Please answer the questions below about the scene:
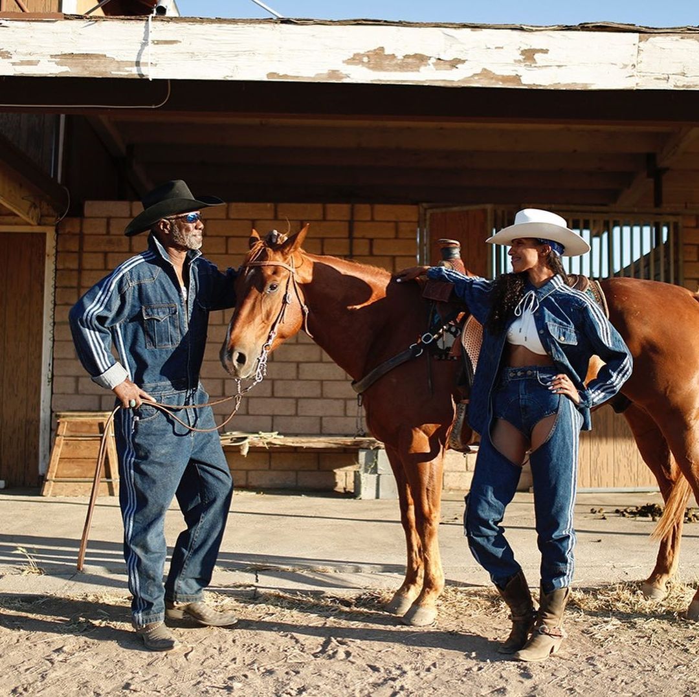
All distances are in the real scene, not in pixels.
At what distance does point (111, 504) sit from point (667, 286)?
5270mm

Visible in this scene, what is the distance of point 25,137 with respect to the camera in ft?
25.9

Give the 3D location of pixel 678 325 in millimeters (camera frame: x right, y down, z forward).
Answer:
(1754, -124, 4234)

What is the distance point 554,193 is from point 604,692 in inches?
335

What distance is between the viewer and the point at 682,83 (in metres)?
5.10

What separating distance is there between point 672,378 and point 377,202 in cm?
599

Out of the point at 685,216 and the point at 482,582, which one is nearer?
the point at 482,582

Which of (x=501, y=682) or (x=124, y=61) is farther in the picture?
(x=124, y=61)

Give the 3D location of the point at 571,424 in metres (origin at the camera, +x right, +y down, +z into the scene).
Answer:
(0.94, 0.32, 3.38)

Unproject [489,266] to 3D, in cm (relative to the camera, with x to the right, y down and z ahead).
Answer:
(146, -86, 830)

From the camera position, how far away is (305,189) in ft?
34.3

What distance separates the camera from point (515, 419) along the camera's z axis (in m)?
3.45

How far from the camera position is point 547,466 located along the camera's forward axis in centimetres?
336

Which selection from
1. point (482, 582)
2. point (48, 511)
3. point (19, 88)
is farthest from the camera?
point (48, 511)

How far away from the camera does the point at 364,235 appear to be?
8.34 m

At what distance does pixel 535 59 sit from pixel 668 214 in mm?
4024

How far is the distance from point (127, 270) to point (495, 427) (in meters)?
1.81

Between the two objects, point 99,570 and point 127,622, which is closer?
point 127,622

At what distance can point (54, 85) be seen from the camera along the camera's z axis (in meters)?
5.81

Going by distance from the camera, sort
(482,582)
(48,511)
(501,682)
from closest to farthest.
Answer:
(501,682) → (482,582) → (48,511)

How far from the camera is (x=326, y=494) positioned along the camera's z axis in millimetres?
8133

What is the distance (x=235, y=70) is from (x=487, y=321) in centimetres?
262

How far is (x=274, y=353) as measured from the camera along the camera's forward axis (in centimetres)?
828
